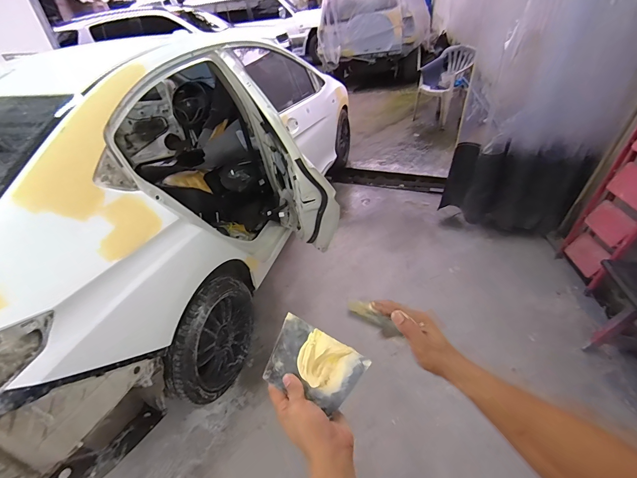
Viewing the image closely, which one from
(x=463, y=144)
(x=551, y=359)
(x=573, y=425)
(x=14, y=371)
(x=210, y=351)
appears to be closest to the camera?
(x=573, y=425)

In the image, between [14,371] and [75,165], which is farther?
[75,165]

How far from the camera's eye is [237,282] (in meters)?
1.70

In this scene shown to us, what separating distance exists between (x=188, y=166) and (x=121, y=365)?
1.50 m

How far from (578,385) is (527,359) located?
0.747ft

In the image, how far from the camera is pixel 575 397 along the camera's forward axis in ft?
5.16

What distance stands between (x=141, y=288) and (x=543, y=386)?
1.99m

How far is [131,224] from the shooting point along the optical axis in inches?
43.64

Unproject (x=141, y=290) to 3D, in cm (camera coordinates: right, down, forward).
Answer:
(-71.4, 20.7, 128.2)

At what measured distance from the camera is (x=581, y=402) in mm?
1560

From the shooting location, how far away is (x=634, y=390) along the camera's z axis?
153.1 centimetres

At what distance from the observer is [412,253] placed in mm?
2282

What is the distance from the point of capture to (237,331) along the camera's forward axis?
5.784ft

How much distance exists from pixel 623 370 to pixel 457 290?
87.8cm

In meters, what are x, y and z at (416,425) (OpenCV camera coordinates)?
(0.418, 0.795, 1.359)

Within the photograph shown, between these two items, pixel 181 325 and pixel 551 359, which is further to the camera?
pixel 551 359

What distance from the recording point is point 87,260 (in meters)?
0.98

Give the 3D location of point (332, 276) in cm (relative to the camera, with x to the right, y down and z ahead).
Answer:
(11.2, 29.7, 252.2)

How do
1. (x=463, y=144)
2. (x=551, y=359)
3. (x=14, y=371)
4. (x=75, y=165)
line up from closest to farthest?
1. (x=14, y=371)
2. (x=75, y=165)
3. (x=551, y=359)
4. (x=463, y=144)

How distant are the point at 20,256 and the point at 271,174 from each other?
1513 mm

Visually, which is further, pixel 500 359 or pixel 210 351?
pixel 500 359

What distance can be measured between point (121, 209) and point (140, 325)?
0.48 m

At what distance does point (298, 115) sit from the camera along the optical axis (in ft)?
8.31
